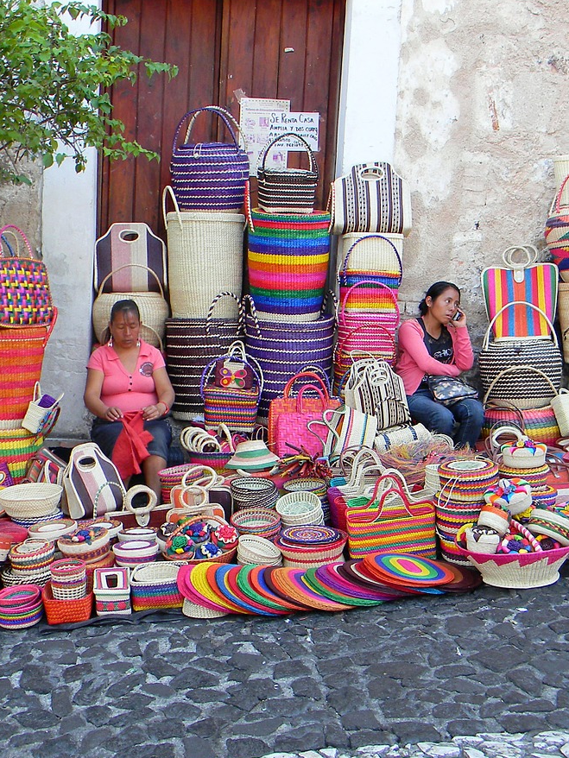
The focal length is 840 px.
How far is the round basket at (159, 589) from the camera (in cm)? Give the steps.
Endpoints: (130, 595), (182, 596)
Real size ≈ 20.1 cm
Size in pixels = √((182 - 130)² + (596 - 595)²) = 52 px
Distance from the camera = focal length · real size / size in pixels = 840 · 20.1 / 52 = 324.7 cm
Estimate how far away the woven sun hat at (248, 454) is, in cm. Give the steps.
Endpoints: (228, 460), (278, 460)
Real size ≈ 24.8 cm
Size in pixels = 278 - 228 = 50 px
Distance from the camera = focal length · real size / size in pixels = 840 · 24.8 / 50 = 416.6 cm
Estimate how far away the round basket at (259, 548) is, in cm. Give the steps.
Endpoints: (236, 554), (281, 554)
Real size ≈ 18.3 cm
Size in pixels = 281 - 236 = 45 px
Distance from the camera = focal length · real size / size in pixels = 840 · 18.3 / 45 = 341.6 cm
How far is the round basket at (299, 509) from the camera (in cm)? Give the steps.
Endpoints: (275, 509), (322, 509)
Real size ≈ 20.5 cm
Size in pixels = 322 - 275 = 47 px
Distance from the camera = focal length · real size / size in pixels = 840 · 20.5 / 47 = 366.4 cm
